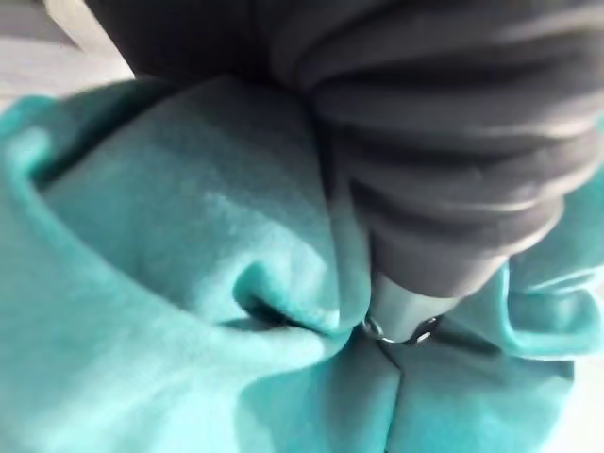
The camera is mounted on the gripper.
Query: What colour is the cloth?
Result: Teal or turquoise
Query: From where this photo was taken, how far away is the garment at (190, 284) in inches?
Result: roughly 2.0 in
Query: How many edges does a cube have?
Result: 12 edges
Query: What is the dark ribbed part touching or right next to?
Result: Its lower end is right up against the folded fabric.
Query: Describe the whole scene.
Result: A close-up view shows soft teal fabric bunched into folds, filling much of the picture. A dark, ribbed part with a lighter grey end reaches down from the top right and meets the fabric. The background at the edges is pale and the picture is a little blurry.
